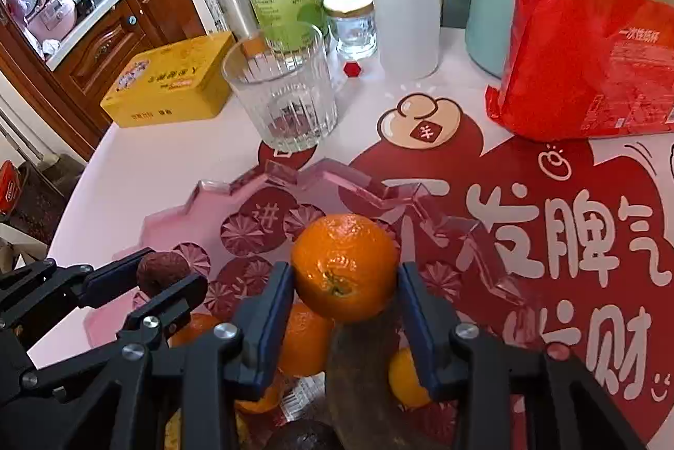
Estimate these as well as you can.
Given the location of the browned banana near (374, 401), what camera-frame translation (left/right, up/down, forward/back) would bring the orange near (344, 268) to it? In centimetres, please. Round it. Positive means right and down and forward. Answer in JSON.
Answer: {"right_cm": 1, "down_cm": 7, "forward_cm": 2}
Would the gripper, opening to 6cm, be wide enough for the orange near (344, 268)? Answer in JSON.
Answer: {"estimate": true}
